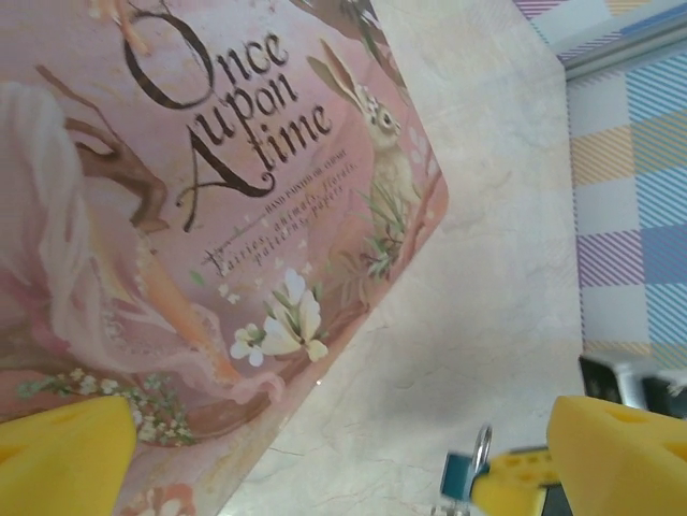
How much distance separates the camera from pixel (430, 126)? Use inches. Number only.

14.9

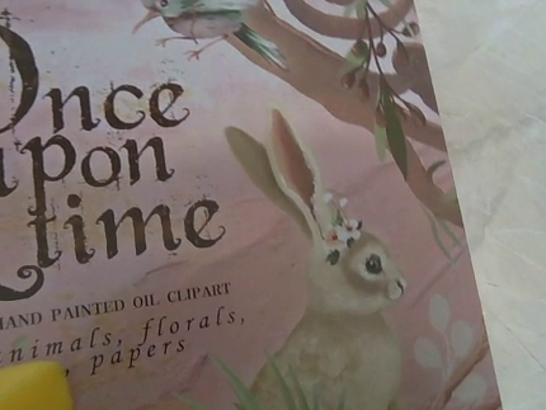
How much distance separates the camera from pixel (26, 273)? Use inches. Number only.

4.0

